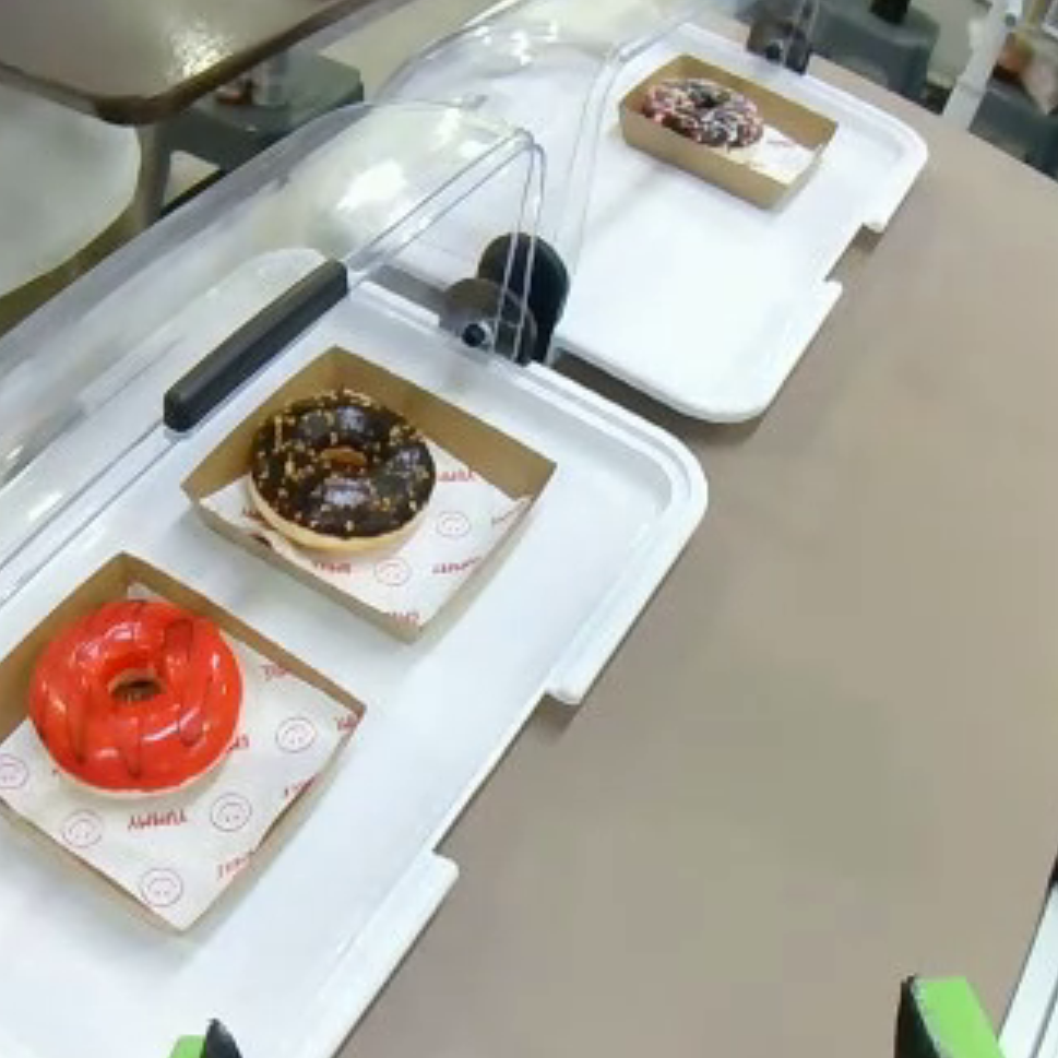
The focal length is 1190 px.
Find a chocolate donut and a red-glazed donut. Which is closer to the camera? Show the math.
Chocolate donut: pixel (342, 473), depth ≈ 57.4 cm
Red-glazed donut: pixel (135, 686), depth ≈ 49.8 cm
Depths: 49.8 < 57.4
Closer: red-glazed donut
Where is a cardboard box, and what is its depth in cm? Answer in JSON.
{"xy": [791, 119], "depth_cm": 84.8}
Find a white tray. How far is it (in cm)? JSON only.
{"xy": [70, 997], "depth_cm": 44.9}
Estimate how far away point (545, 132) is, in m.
0.547
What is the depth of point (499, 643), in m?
0.563
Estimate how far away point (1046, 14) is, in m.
2.968
